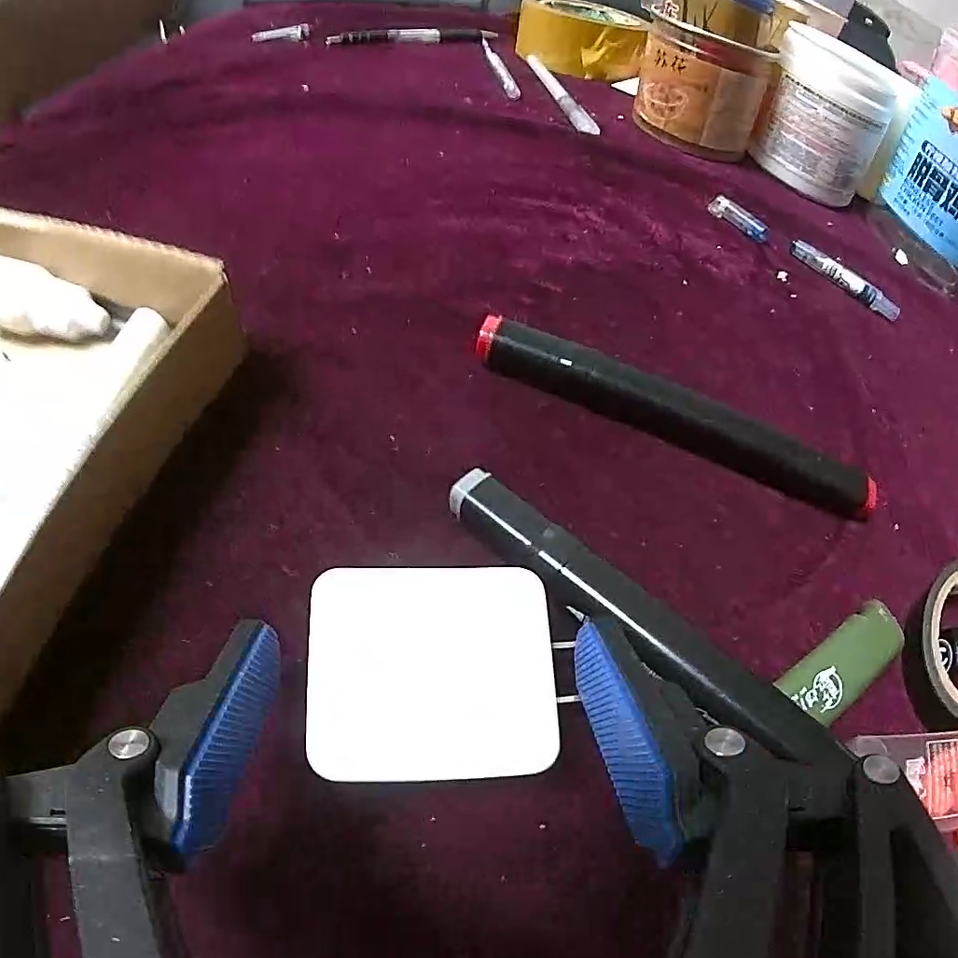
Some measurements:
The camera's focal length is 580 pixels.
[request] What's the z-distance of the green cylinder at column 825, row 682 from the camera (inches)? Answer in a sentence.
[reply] In camera coordinates, the green cylinder at column 825, row 682 has a depth of 4.6in.
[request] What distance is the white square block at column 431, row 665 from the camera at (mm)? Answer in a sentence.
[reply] From where the picture was taken, the white square block at column 431, row 665 is about 109mm away.
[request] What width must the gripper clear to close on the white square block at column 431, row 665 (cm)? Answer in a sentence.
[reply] The real-world width of the white square block at column 431, row 665 is close to 4.9cm.
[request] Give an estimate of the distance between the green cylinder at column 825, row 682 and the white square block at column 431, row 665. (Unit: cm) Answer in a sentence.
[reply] The distance from the green cylinder at column 825, row 682 to the white square block at column 431, row 665 is 10.5cm.
